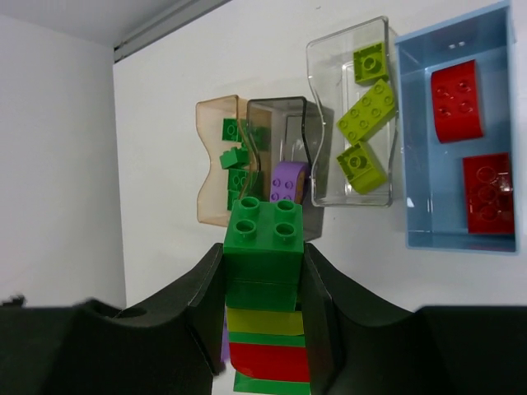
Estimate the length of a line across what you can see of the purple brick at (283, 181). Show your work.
Real size ≈ 3.7 cm
Opposite edges: (272, 180), (305, 183)
Apparent size = √((305 − 272)² + (183 − 180)²) = 33 px
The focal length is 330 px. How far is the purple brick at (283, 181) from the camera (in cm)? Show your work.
Distance = focal length × real size / apparent size = 330 × 3.7 / 33 = 37.0 cm
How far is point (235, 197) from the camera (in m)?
0.460
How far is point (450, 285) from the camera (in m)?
0.304
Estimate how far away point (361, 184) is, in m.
0.337
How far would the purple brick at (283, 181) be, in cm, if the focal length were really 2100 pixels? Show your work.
Distance = focal length × real size / apparent size = 2100 × 3.7 / 33 = 235.5 cm
